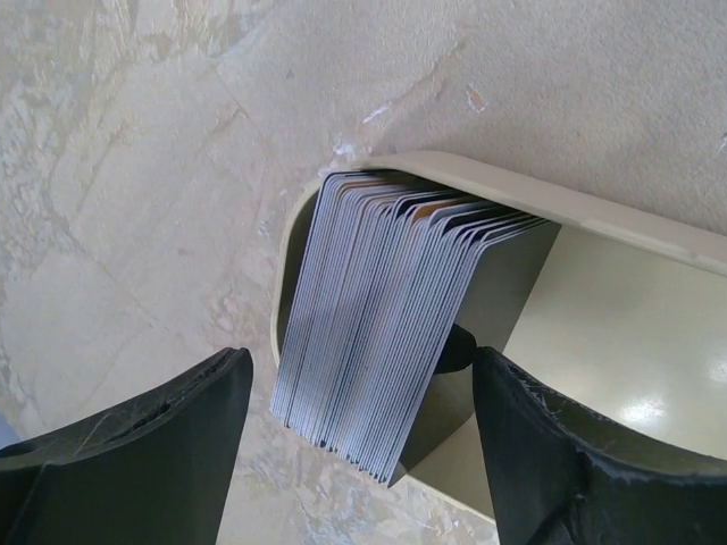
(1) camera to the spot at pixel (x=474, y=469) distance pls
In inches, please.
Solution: approximately 6.6 inches
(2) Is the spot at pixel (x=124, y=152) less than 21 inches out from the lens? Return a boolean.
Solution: true
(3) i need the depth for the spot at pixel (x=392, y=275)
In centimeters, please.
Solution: approximately 12.3 centimeters
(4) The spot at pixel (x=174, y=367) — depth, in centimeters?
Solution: approximately 27.6 centimeters
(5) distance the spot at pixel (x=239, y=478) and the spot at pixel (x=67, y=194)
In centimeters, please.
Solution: approximately 18.5 centimeters
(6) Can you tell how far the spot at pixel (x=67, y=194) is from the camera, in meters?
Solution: approximately 0.274 meters
